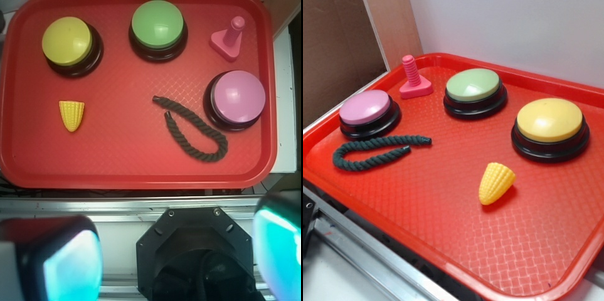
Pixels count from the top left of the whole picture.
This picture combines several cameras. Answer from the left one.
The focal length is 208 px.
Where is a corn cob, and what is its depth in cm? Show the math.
Location: (71, 115)
Edges: (71, 101), (71, 132)
Apparent size = 132 - 101 = 31 px
Real size ≈ 4.3 cm
Depth = focal length × real size / apparent size = 208 × 4.3 / 31 = 28.9 cm
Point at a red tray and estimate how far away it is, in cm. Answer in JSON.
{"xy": [145, 172], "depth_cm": 30.3}
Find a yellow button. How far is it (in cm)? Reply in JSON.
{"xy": [67, 40], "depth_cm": 27.0}
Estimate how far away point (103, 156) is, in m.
0.302
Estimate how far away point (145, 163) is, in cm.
30.3
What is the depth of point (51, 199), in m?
0.296
